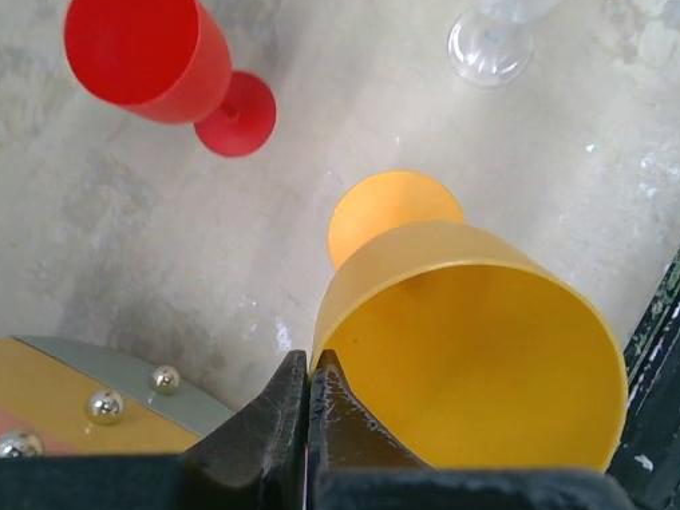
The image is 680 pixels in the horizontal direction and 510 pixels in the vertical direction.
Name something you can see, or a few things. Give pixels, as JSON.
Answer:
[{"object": "orange glass", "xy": [482, 351]}]

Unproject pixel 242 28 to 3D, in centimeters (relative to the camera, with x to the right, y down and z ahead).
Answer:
(-8.4, -19.6, 45.7)

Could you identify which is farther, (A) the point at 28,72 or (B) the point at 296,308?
(A) the point at 28,72

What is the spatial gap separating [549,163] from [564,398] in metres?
0.309

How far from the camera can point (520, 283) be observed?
0.557 ft

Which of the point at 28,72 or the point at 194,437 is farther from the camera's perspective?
the point at 28,72

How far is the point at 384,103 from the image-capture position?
1.440 ft

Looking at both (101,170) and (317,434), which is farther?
(101,170)

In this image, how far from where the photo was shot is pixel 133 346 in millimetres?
459

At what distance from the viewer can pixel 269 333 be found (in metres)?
0.444

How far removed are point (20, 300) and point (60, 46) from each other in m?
0.236

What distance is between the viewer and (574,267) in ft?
1.361

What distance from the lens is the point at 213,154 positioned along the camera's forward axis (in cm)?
45.6

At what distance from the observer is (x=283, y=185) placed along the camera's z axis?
447 mm

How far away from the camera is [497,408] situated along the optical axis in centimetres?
17.2

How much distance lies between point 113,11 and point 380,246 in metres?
0.255

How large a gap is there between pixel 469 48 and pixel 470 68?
1.7 centimetres

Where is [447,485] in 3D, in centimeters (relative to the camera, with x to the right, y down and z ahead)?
(0.7, 1.4, 3.2)
